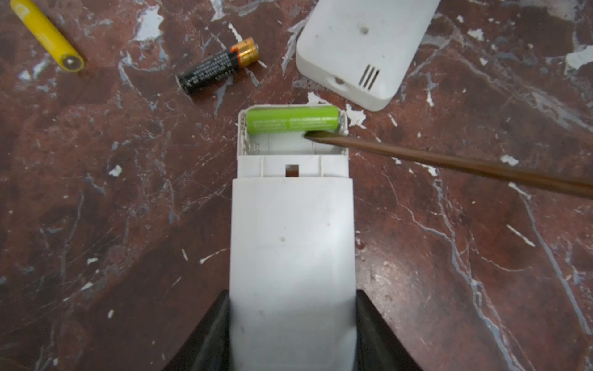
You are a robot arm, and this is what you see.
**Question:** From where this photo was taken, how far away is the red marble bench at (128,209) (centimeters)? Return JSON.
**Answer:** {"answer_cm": 10}

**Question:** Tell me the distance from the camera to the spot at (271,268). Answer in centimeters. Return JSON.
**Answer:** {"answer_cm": 8}

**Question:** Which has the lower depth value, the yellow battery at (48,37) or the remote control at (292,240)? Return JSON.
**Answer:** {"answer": "remote control"}

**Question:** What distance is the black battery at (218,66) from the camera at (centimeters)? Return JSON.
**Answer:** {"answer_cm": 10}

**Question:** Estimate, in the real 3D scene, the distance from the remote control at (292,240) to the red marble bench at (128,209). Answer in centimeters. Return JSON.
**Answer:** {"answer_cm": 9}

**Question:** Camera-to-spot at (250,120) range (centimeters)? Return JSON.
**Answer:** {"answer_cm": 10}

